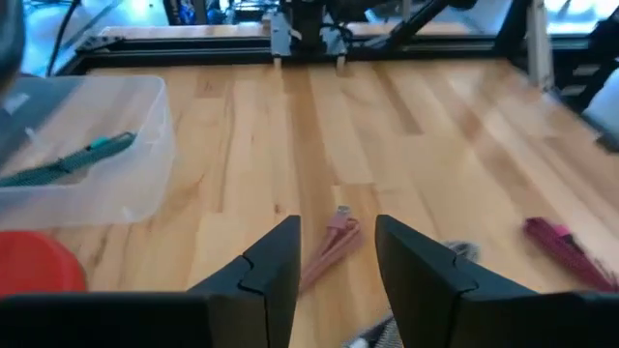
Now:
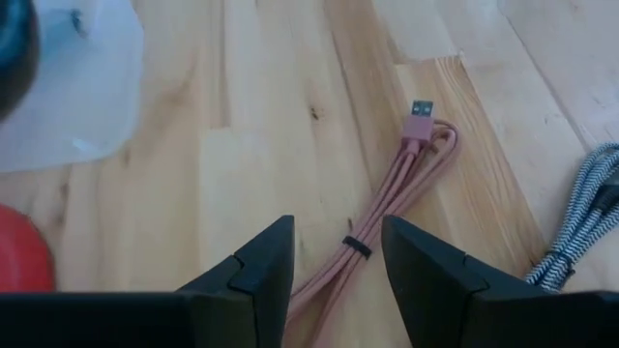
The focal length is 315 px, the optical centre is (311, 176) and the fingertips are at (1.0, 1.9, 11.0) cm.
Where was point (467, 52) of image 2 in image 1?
[379, 182]
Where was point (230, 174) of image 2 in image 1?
[218, 241]
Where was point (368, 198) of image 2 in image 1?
[309, 259]
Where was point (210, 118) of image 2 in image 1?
[211, 206]
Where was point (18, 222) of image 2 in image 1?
[70, 255]
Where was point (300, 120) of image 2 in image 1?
[267, 212]
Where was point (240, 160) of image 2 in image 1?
[226, 233]
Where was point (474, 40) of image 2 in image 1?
[385, 175]
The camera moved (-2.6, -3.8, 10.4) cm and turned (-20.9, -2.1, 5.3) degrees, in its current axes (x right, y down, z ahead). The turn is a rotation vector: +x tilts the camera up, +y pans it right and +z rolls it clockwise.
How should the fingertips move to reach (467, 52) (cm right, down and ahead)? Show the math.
In image 1: (379, 182)
Lens distortion: small
Corrected for the turn = (379, 182) rotated by (20.9, 2.1, -5.3) degrees = (391, 55)
Shift in x = 391 − 467 = -76 px
Pixels from centre = 391 − 311 = 80 px
Depth = (focal length × move right − pixels from centre × move ahead) ÷ shift = (315 × (-2.6) − 80 × 10.4) ÷ (-76) = (-819 − 832) ÷ (-76) = -1651 ÷ (-76) = 21.7 cm
Right of the camera ≈ 10.9 cm
Down from the camera ≈ -8.7 cm
From the fingertips = (right, down, depth) − fingertips = (10.9, -8.7, 21.7) − (1.0, 1.9, 11.0) = (9.9, -10.6, 10.7) cm
Between the fingers? no
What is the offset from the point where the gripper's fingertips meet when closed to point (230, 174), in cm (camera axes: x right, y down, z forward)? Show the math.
In image 1: (218, 241)
Lens distortion: small
Corrected for the turn = (218, 241) rotated by (20.9, 2.1, -5.3) degrees = (233, 132)
Shift in y = 132 − 174 = -42 px
Pixels from centre = 132 − 176 = -44 px
Depth = (focal length × move down − pixels from centre × move ahead) ÷ shift = (315 × (-3.8) − (-44) × 10.4) ÷ (-42) = (-1197 − (-457.6)) ÷ (-42) = -739.4 ÷ (-42) = 17.6 cm
Right of the camera = (x − centre x) × depth ÷ focal length = (230 − 311) × 17.6 ÷ 315 = -4.5 cm
Down from the camera = (y − centre y) × depth ÷ focal length = (174 − 176) × 17.6 ÷ 315 = -0.1 cm
From the fingertips = (right, down, depth) − fingertips = (-4.5, -0.1, 17.6) − (1.0, 1.9, 11.0) = (-5.5, -2.0, 6.6) cm
Between the fingers? no
